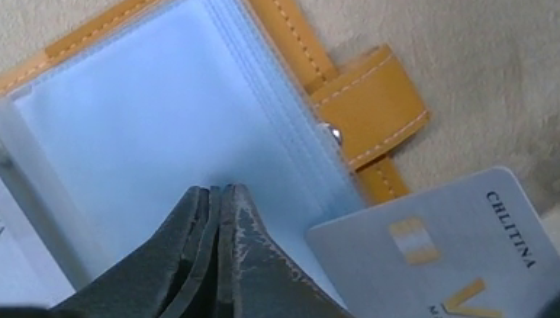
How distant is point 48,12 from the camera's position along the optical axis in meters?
0.148

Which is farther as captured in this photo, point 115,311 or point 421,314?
point 421,314

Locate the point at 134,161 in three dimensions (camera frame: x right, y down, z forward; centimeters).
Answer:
(-3.6, 0.0, 15.1)

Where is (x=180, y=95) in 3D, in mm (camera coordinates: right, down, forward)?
(-25, -16, 151)

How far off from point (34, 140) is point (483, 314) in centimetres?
10.9

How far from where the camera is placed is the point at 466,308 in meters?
0.137

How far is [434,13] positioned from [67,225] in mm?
108

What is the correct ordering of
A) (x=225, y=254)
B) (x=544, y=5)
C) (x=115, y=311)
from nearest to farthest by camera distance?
1. (x=115, y=311)
2. (x=225, y=254)
3. (x=544, y=5)

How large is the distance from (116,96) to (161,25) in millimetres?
21

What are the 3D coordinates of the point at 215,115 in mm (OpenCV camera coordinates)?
(-16, -11, 153)

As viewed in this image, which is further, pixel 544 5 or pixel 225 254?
pixel 544 5

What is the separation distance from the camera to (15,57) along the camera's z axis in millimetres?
148

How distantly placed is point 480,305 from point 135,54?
9.7cm

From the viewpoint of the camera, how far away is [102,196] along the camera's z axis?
5.93 inches

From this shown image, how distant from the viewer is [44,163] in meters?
0.149

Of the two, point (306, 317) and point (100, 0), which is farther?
point (100, 0)

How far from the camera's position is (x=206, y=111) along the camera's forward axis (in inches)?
6.00

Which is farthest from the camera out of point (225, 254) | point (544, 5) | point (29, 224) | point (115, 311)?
point (544, 5)

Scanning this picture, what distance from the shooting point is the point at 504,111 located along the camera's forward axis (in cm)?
16.9

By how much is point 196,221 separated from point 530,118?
4.01 inches

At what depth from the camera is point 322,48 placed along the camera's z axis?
154 mm

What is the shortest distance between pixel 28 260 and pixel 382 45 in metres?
0.101

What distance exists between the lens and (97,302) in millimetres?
79
